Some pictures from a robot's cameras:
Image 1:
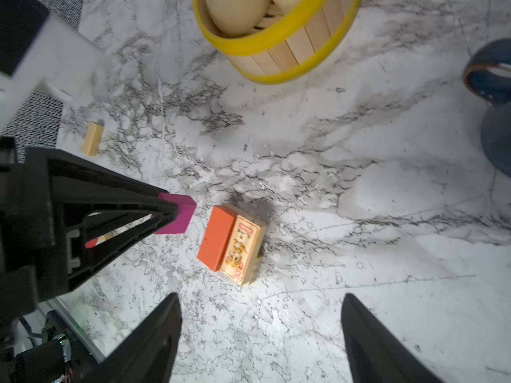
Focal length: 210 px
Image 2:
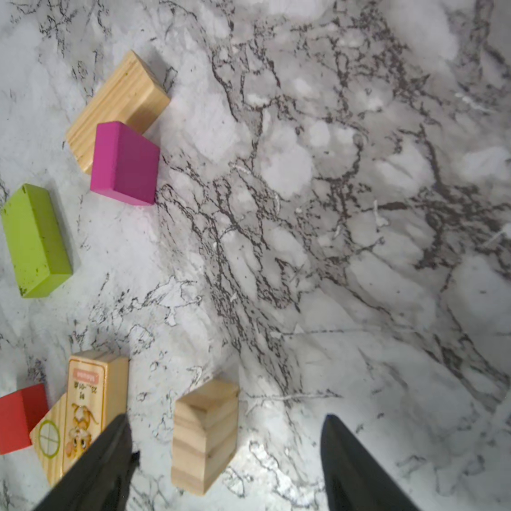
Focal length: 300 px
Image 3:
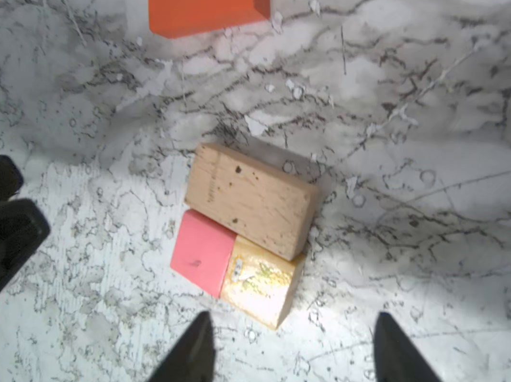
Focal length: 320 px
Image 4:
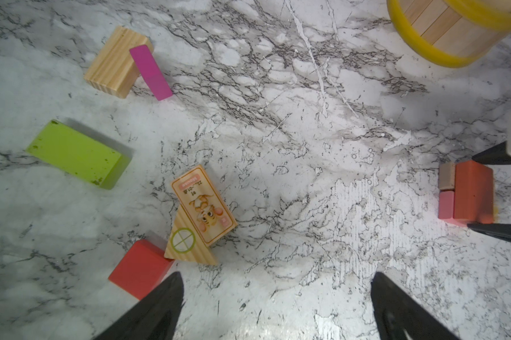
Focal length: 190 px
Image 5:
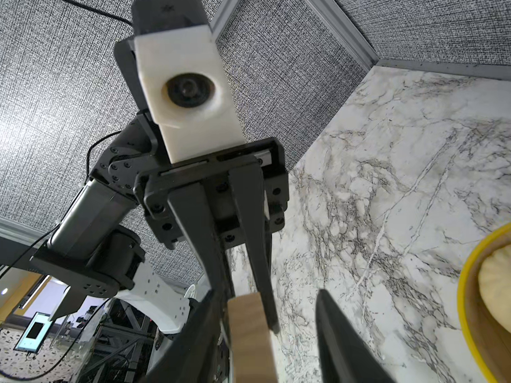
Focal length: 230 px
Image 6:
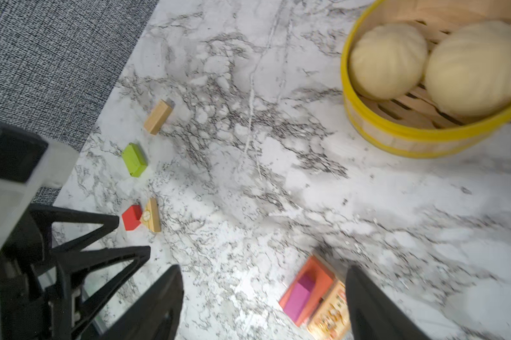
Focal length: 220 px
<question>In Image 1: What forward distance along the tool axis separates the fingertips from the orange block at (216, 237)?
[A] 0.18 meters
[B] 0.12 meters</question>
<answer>[B]</answer>
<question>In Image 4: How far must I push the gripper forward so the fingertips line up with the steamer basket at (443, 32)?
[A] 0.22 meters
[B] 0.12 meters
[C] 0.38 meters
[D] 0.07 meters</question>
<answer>[A]</answer>
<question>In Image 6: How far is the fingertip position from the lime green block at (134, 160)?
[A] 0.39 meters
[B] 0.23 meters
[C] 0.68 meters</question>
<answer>[A]</answer>
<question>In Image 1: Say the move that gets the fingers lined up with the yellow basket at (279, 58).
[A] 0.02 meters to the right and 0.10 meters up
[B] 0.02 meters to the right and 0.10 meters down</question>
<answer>[A]</answer>
